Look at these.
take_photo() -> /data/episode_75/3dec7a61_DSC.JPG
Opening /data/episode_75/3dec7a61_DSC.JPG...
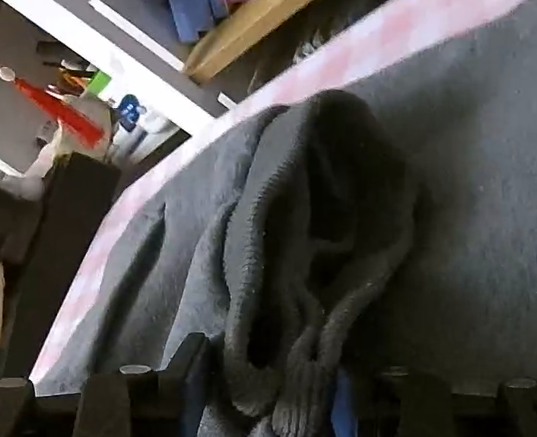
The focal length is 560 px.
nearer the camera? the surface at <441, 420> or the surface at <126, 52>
Should be the surface at <441, 420>.
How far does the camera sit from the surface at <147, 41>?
0.501m from the camera.
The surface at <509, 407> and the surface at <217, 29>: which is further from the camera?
The surface at <217, 29>, it's more distant.
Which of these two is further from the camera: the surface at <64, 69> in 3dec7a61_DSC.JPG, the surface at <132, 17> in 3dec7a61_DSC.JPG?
The surface at <64, 69> in 3dec7a61_DSC.JPG is further away.
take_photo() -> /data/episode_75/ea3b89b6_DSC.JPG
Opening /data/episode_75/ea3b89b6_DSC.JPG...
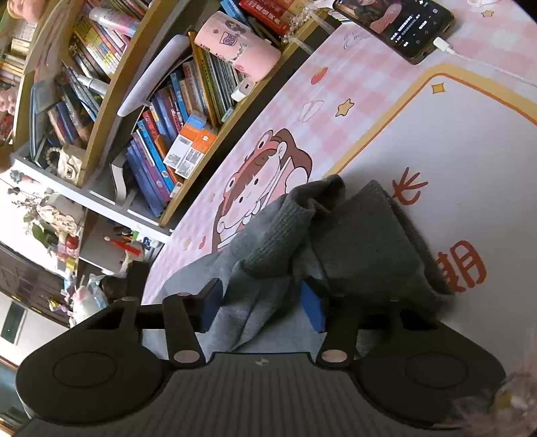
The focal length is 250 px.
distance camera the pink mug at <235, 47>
It's roughly 0.384m from the lens.
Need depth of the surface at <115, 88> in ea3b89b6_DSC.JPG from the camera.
Depth: 0.439m.
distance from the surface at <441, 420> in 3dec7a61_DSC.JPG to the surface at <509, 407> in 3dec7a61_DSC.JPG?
Roughly 0.012m in a straight line.
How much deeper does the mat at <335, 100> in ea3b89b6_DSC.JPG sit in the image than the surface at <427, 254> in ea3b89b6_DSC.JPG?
Roughly 0.147m farther from the camera.
